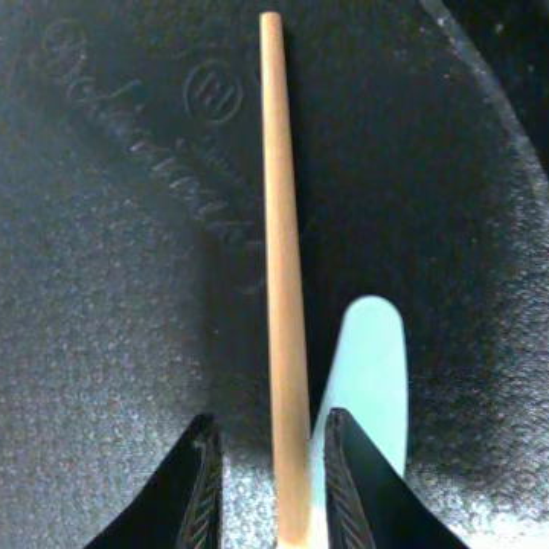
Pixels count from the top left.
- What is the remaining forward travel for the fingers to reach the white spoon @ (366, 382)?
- Around 1.1 cm.
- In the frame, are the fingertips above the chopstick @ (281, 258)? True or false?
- False.
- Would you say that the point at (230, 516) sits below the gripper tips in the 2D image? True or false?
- True.
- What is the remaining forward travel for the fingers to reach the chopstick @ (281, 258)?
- Around 2.1 cm.
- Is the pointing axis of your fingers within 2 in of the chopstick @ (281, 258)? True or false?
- True.
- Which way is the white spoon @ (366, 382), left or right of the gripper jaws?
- Right.
